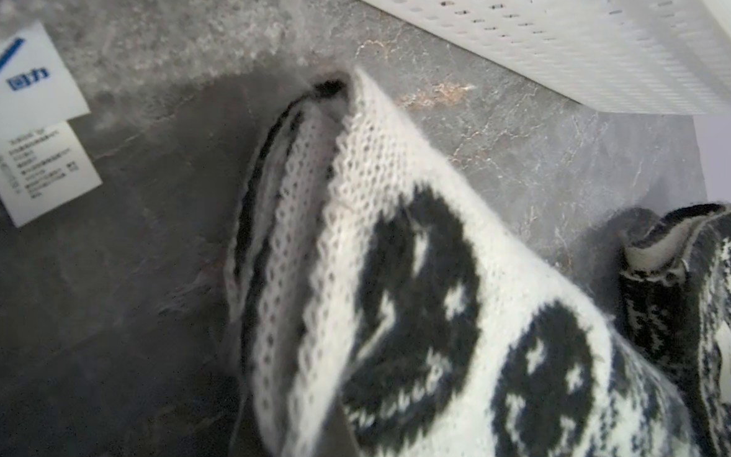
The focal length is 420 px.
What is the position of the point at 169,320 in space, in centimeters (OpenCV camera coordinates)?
(-5.7, 2.5, 11.5)

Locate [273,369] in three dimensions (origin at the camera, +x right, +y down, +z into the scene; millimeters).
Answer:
(-16, 22, 72)

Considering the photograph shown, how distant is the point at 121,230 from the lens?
10.4 centimetres

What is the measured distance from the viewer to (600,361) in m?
0.198

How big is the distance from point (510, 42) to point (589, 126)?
7.36 inches

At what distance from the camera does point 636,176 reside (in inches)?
16.95

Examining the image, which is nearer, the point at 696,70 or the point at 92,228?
the point at 92,228

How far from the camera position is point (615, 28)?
0.164 metres

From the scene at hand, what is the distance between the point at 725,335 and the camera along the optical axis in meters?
0.365

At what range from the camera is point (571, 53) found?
207 millimetres

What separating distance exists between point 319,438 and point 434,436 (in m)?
0.050

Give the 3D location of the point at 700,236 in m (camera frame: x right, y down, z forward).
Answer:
(0.230, 0.001, 0.357)

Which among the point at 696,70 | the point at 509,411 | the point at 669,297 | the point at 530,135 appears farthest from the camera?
the point at 669,297

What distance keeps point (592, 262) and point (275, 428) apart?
0.321 meters

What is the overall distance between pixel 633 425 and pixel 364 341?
0.178 meters

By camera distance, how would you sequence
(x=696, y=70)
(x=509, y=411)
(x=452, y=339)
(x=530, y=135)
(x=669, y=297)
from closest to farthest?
(x=452, y=339) → (x=509, y=411) → (x=696, y=70) → (x=530, y=135) → (x=669, y=297)

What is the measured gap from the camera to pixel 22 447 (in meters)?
0.089

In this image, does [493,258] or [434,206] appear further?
[493,258]

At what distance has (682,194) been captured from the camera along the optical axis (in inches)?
21.53

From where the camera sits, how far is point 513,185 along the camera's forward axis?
0.867 ft

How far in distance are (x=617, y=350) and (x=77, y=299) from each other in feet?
0.702

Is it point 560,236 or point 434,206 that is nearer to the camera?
point 434,206

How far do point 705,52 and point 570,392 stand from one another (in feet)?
0.425
